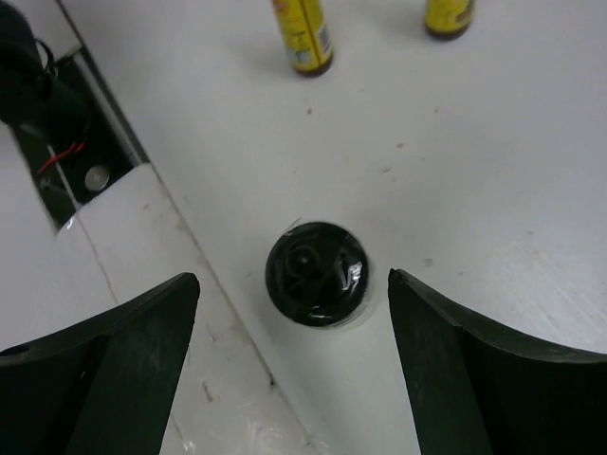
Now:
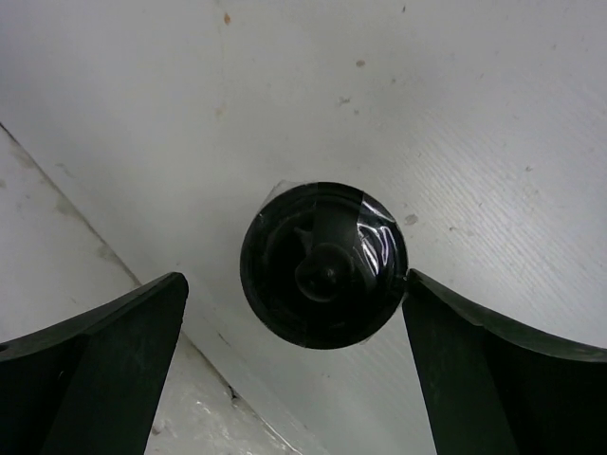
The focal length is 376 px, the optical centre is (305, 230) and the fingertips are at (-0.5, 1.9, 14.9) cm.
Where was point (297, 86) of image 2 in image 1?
[351, 158]
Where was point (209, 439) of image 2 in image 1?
[247, 413]
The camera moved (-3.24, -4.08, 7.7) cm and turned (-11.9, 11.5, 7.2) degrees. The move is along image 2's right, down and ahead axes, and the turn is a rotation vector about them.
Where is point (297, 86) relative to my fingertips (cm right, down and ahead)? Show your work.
In image 1: (351, 158)
Lens distortion: small
Without the rotation = (351, 158) rotated by (11.9, -11.5, -7.2) degrees = (261, 72)
Disparity in x = 261 − 297 = -36 px
Pixels from centre = 261 − 305 = -44 px
Depth = (focal length × move right − pixels from centre × move ahead) / disparity = (376 × (-3.24) − (-44) × 7.7) / (-36) = (-1218.24 − (-338.8)) / (-36) = -879.44 / (-36) = 24.4 cm
Right of the camera = (x − centre x) × depth / focal length = (297 − 305) × 24.4 / 376 = -0.5 cm
Down from the camera = (y − centre y) × depth / focal length = (86 − 230) × 24.4 / 376 = -9.3 cm
From the fingertips = (right, down, depth) − fingertips = (-0.5, -9.3, 24.4) − (-0.5, 1.9, 14.9) = (0.0, -11.2, 9.5) cm
Between the fingers? no
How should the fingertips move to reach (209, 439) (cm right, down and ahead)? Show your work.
In image 1: (247, 413)
Lens distortion: small
Without the rotation = (247, 413) rotated by (11.9, -11.5, -7.2) degrees = (192, 340)
Disparity in y = 340 − 439 = -99 px
Pixels from centre = 340 − 230 = 110 px
Depth = (focal length × move down − pixels from centre × move ahead) / disparity = (376 × (-4.08) − 110 × 7.7) / (-99) = (-1534.08 − 847) / (-99) = -2381.08 / (-99) = 24.1 cm
Right of the camera ≈ -6.2 cm
Down from the camera ≈ 13.6 cm
From the fingertips = (right, down, depth) − fingertips = (-6.2, 13.6, 24.1) − (-0.5, 1.9, 14.9) = (-5.7, 11.7, 9.2) cm
Between the fingers? no
